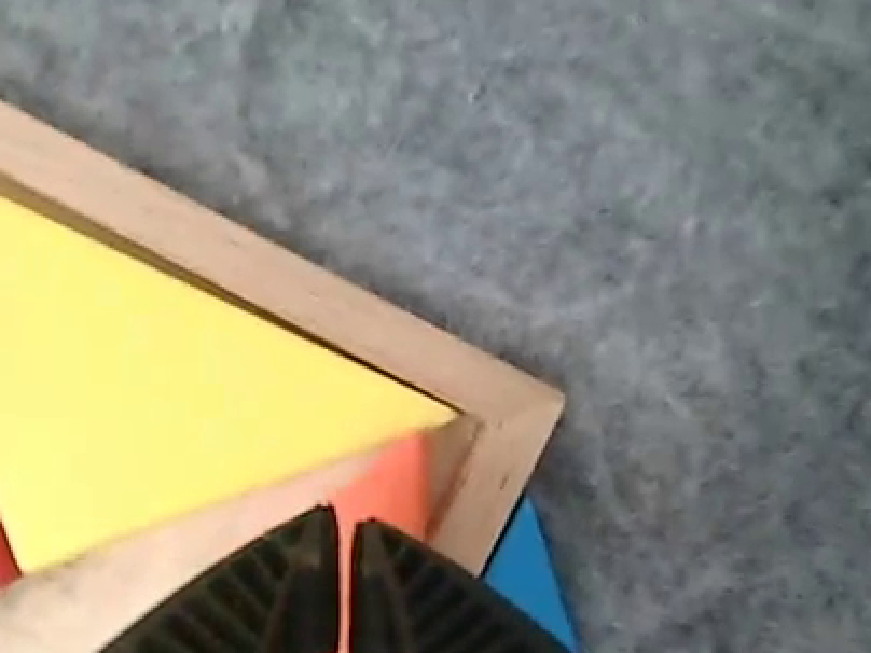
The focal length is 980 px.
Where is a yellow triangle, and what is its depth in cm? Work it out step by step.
Position in the image: (126, 399)
Edges: (23, 568), (162, 271)
Size in pixels = √((162 - 23)² + (568 - 271)²) = 328 px
Real size ≈ 4.9 cm
Distance from the camera = focal length × real size / size in pixels = 980 × 4.9 / 328 = 14.6 cm
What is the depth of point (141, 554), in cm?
15.3
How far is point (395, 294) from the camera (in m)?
0.16
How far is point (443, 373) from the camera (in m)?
0.15
